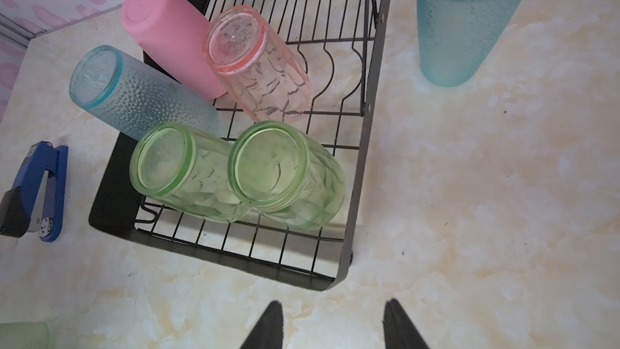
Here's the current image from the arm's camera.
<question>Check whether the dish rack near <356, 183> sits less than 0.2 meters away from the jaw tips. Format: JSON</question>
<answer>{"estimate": true}</answer>
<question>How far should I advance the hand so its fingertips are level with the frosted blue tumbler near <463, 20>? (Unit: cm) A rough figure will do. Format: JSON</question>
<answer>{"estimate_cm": 14}</answer>
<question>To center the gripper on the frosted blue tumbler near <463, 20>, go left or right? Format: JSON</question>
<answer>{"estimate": "right"}</answer>
